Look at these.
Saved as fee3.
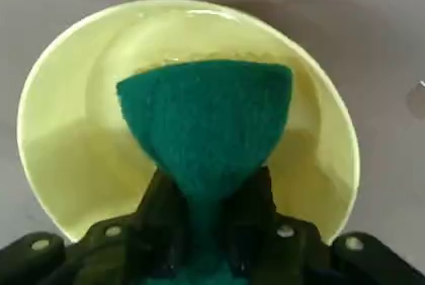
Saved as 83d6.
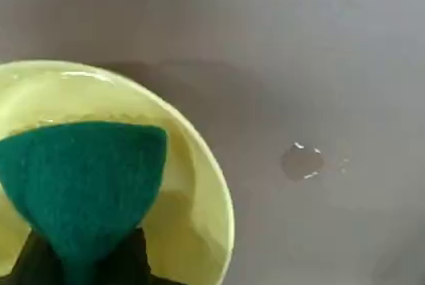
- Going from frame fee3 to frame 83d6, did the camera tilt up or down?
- up
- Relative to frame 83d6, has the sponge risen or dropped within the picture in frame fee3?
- risen
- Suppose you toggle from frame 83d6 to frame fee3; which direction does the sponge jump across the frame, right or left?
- right
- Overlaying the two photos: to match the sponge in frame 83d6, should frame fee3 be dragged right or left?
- left
